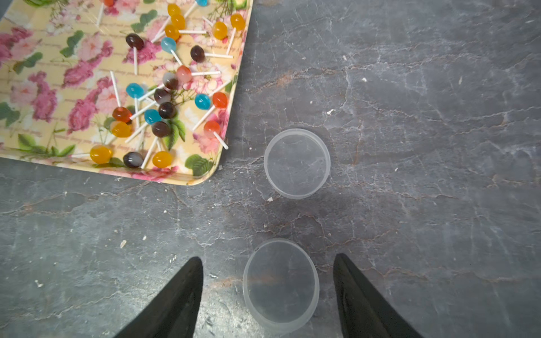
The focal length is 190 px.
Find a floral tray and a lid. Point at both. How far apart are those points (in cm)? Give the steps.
Floral tray: pixel (59, 54), depth: about 21.9 cm
Lid: pixel (297, 159), depth: about 16.5 cm
Difference across the image: about 29.0 cm
Depth difference = 21.9 - 16.5 = 5.4 cm
Total distance = sqrt(difference across the image^2 + depth difference^2) = sqrt(29.0^2 + 5.4^2) = 29.5 cm
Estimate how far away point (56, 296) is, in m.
0.156
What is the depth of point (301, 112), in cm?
18.1
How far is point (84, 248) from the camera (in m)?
0.164
